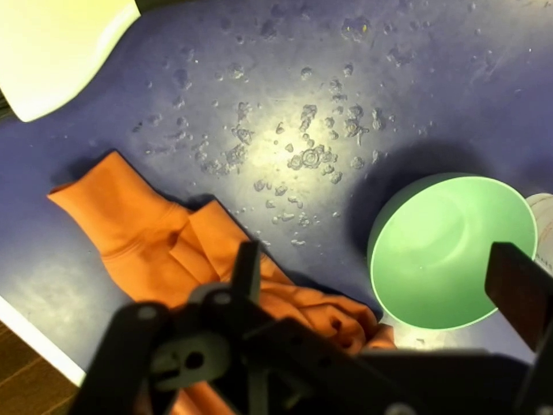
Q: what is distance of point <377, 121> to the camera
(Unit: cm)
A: About 41.5 cm.
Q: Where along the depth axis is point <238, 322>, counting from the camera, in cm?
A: About 10.5 cm from the camera.
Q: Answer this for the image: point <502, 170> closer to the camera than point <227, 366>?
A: Nope
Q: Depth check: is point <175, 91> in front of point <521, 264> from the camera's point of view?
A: Nope
